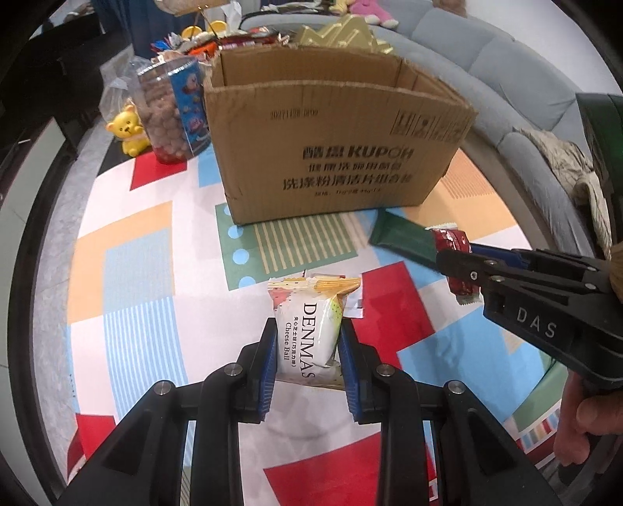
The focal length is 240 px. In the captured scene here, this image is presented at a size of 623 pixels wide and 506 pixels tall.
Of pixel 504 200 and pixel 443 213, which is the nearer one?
pixel 443 213

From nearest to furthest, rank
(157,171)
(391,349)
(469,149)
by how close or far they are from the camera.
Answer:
(391,349) → (157,171) → (469,149)

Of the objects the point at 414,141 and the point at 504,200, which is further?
the point at 504,200

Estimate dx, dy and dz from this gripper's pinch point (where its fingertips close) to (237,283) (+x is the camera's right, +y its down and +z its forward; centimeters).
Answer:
(-6.8, -1.6, 9.2)

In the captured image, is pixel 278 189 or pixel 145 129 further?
pixel 145 129

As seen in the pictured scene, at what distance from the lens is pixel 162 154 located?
0.27m

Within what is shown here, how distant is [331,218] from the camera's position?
263 mm

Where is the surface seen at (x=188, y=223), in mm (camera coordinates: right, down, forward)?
(-138, -47, 246)

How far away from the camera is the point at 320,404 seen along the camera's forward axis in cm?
18.2

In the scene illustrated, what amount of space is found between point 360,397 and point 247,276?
0.586 ft

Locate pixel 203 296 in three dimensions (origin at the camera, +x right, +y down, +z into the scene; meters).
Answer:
(-0.101, 0.031, 0.214)

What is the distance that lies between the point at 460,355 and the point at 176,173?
0.42m

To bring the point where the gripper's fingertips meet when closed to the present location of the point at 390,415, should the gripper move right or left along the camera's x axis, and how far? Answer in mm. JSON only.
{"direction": "right", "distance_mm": 24}

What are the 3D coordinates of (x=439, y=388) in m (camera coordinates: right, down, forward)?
(0.047, 0.044, 0.068)

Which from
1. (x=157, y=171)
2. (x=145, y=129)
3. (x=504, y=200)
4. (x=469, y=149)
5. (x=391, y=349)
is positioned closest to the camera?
(x=391, y=349)

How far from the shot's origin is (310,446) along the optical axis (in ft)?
0.54

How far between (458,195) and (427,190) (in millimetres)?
111

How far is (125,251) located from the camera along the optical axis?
225 millimetres

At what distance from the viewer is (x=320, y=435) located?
16.9 cm

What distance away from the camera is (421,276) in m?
0.24

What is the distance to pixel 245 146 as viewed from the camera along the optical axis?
0.15 m

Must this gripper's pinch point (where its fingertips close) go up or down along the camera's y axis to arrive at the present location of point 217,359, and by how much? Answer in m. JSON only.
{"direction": "down", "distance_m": 0.049}

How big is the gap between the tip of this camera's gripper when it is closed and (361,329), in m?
0.10

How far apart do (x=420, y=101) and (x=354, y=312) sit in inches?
7.51

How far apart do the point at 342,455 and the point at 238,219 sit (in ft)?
0.81

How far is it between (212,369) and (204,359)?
0.040 ft

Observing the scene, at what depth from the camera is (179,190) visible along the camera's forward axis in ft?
0.88
